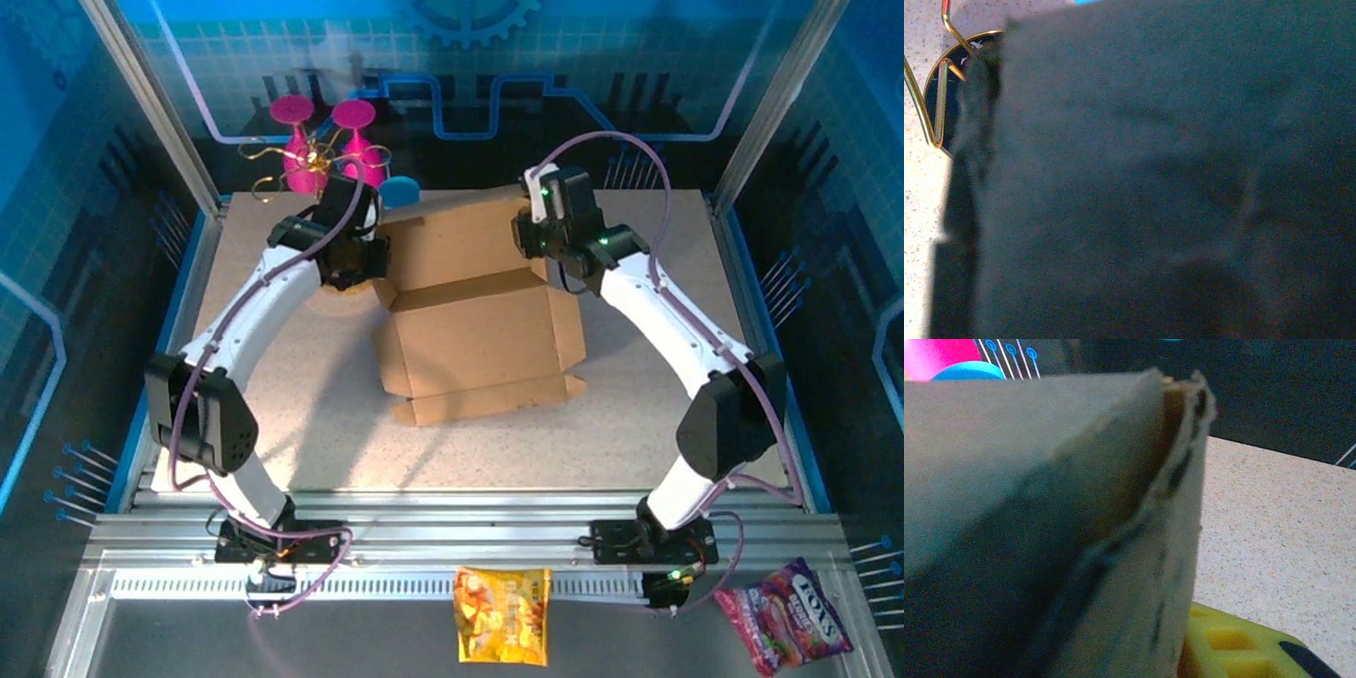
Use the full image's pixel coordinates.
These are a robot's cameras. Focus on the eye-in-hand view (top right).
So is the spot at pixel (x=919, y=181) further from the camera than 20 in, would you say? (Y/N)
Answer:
N
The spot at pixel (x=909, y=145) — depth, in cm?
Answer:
roughly 28.8 cm
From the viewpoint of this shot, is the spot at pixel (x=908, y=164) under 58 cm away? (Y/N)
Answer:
Y
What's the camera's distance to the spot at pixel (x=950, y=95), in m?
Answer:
roughly 0.277 m
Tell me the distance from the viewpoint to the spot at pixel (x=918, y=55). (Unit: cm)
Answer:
roughly 30.3 cm
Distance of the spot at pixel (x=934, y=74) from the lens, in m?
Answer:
roughly 0.283 m
